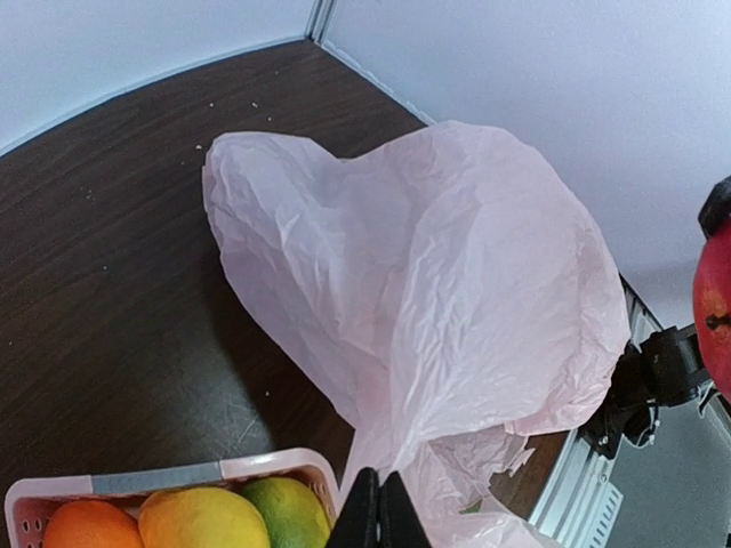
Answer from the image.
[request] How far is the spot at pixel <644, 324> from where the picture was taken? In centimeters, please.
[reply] Roughly 53.9 cm from the viewpoint.
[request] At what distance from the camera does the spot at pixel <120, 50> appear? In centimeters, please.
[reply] Around 36.2 cm.
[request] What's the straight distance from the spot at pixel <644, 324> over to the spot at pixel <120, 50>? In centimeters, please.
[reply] That's roughly 89.1 cm.
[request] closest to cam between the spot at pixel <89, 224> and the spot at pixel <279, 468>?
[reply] The spot at pixel <279, 468> is closest.
